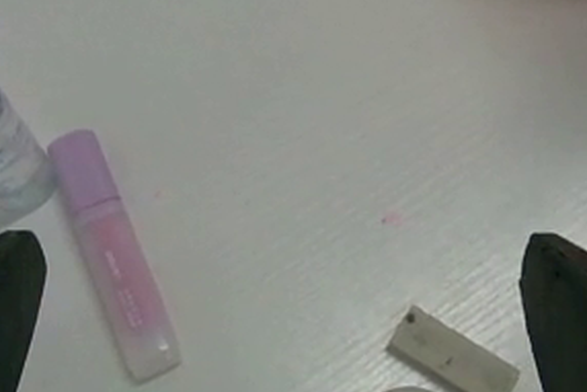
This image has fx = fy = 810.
Operator: Which side of the beige block near (x=452, y=360) do I nudge, left or right, so it ends up closer to the middle of the image?
Robot: Right.
Operator: Relative to the beige block near (x=452, y=360), is steering to the right a move toward or away from it?
Robot: Toward.
